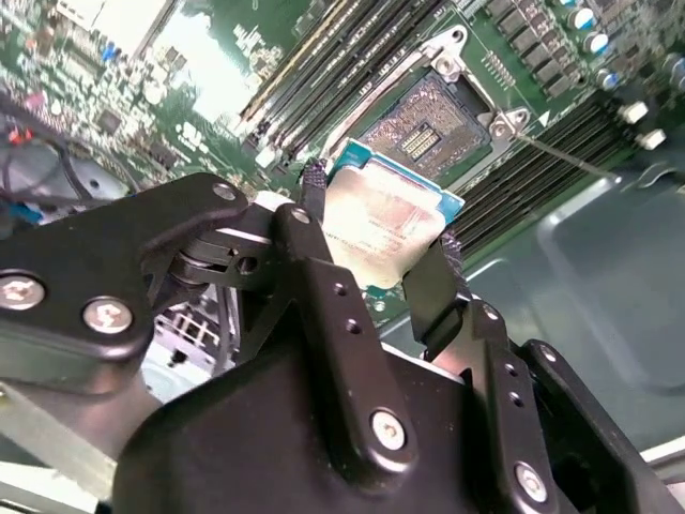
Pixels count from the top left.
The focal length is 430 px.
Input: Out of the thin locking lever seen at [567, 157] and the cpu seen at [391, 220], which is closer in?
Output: cpu
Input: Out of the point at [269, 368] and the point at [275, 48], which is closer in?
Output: point at [269, 368]
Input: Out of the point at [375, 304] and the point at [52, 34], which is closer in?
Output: point at [52, 34]
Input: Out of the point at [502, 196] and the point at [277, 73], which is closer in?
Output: point at [277, 73]
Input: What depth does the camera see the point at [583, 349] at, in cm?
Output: 19.3
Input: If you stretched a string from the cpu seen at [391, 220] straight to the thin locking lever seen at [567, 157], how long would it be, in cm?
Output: 14.9
